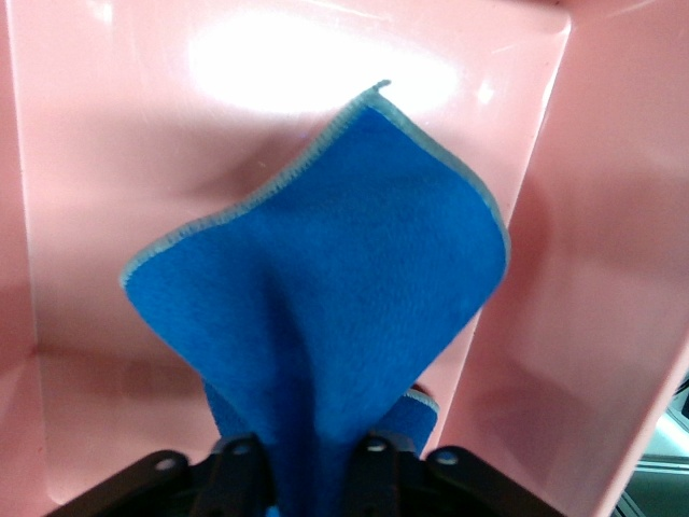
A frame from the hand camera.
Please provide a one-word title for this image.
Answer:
Cloth
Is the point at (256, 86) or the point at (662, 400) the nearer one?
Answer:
the point at (662, 400)
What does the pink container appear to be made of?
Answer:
The pink container appears to be made of smooth, glossy plastic.
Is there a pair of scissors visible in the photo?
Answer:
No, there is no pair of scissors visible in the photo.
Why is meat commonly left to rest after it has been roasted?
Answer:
Resting allows the juices to redistribute, so that less liquid is lost when the meat is carved.
